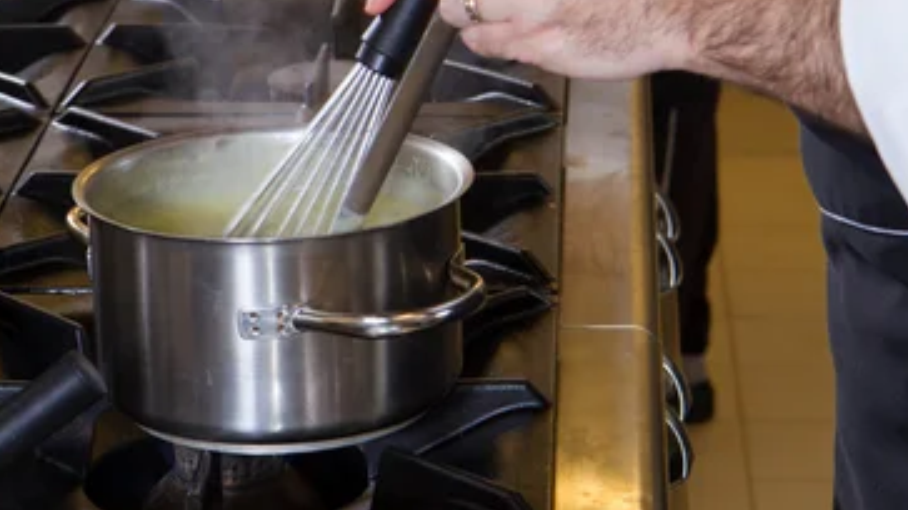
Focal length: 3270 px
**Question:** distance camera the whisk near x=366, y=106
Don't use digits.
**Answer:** Two hundred five centimetres

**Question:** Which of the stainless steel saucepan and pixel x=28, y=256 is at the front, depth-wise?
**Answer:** The stainless steel saucepan

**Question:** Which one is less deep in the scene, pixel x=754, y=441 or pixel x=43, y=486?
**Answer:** Pixel x=43, y=486

